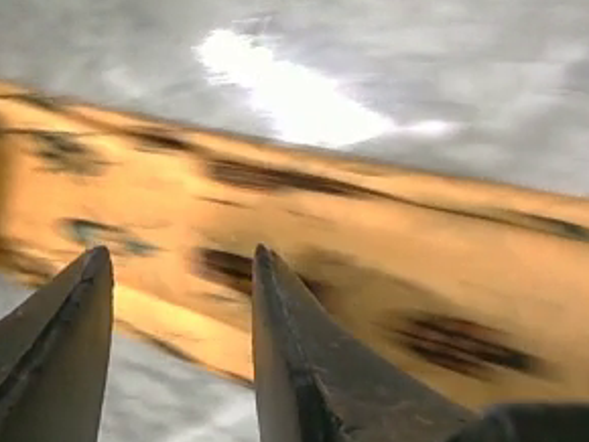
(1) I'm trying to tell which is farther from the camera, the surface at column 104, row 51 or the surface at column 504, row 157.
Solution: The surface at column 104, row 51.
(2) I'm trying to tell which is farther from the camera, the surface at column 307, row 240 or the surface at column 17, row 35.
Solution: The surface at column 17, row 35.
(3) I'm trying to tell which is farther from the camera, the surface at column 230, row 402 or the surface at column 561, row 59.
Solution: The surface at column 230, row 402.
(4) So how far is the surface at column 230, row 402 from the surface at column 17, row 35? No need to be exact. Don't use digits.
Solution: Ten centimetres.
